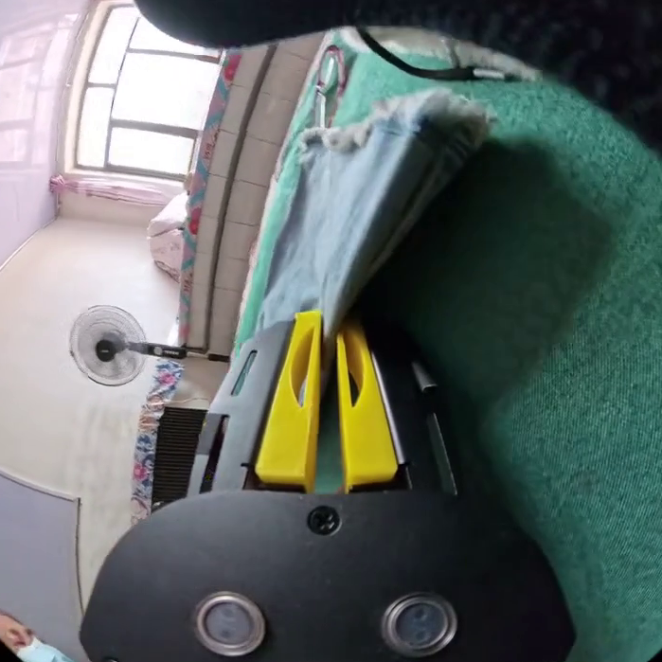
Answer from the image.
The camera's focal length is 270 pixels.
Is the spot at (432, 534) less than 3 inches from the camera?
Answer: yes
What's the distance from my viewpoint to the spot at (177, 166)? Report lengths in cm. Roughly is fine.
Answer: 269
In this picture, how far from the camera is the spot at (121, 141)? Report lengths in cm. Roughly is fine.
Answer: 218
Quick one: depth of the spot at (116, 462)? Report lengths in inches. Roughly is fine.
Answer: 50
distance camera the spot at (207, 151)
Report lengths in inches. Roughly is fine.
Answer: 42
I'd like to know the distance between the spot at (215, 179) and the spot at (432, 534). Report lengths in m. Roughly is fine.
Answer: 1.55
